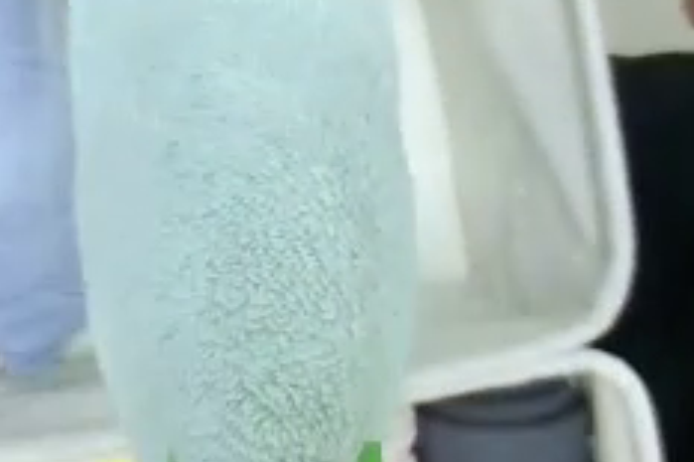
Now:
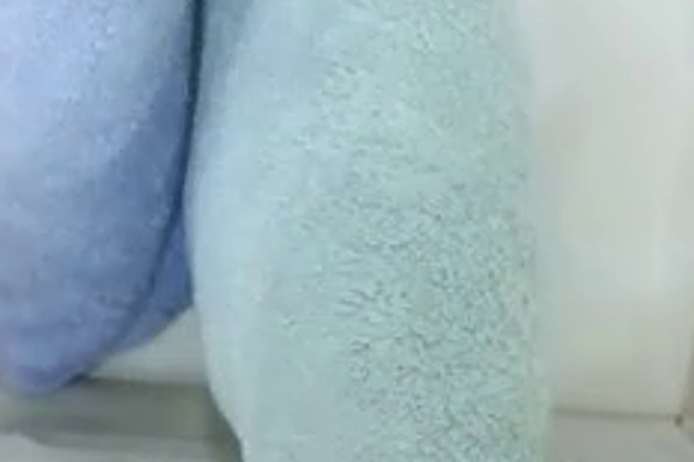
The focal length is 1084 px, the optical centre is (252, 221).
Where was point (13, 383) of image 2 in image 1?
[15, 369]
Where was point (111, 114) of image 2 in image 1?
[46, 165]
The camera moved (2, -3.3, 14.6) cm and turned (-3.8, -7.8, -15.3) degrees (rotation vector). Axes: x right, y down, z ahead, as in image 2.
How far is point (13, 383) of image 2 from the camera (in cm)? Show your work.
In image 1: (15, 369)
Lens distortion: small
Without the rotation = (15, 369) rotated by (3.8, 7.8, 15.3) degrees = (145, 248)
Parallax in y = 248 - 383 = -135 px
Pixels from centre = 248 - 221 = 27 px
Depth = (focal length · move down - pixels from centre · move ahead) / parallax = (1084 · (-3.3) - 27 · 14.6) / (-135) = (-3577.2 - 394.2) / (-135) = -3971.4 / (-135) = 29.4 cm
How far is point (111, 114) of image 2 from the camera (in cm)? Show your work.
In image 1: (46, 165)
Lens distortion: small
Without the rotation = (46, 165) rotated by (3.8, 7.8, 15.3) degrees = (225, 62)
Parallax in x = 225 - 111 = 114 px
Pixels from centre = 225 - 252 = -27 px
Depth = (focal length · move right - pixels from centre · move ahead) / parallax = (1084 · 2 - (-27) · 14.6) / 114 = (2168 - (-394.2)) / 114 = 2562.2 / 114 = 22.5 cm
